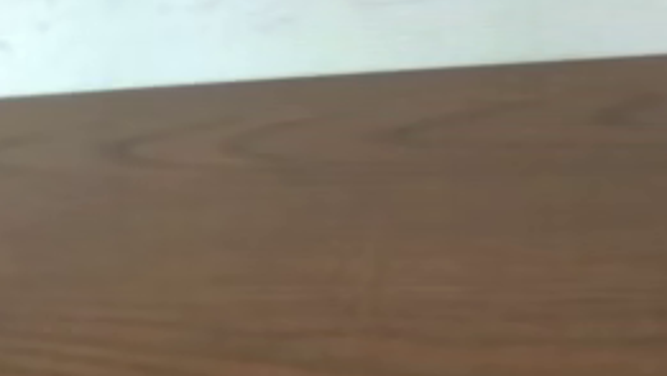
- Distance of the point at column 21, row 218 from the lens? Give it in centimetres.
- 52.4 centimetres
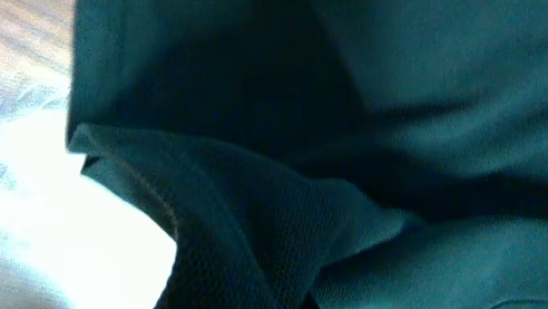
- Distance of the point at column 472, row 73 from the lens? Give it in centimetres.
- 19.3 centimetres
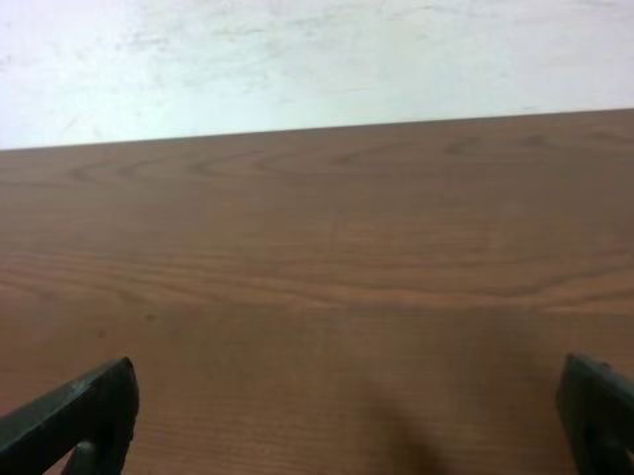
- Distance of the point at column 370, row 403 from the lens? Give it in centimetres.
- 25.8 centimetres
